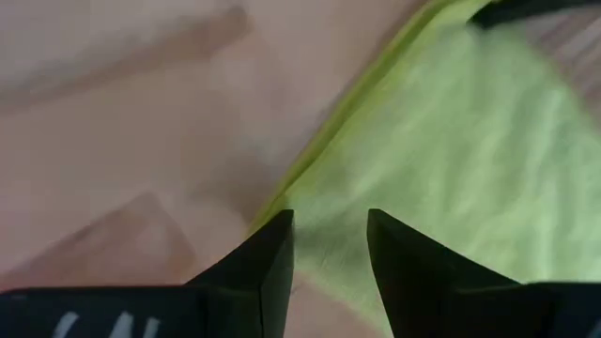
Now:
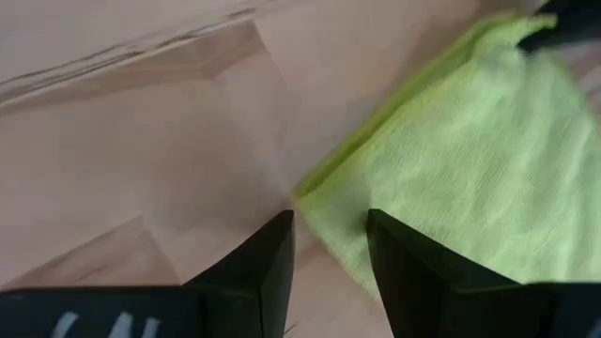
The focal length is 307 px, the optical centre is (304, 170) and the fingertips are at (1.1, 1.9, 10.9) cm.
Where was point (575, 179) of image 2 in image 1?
[547, 152]
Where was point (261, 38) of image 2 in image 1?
[250, 19]
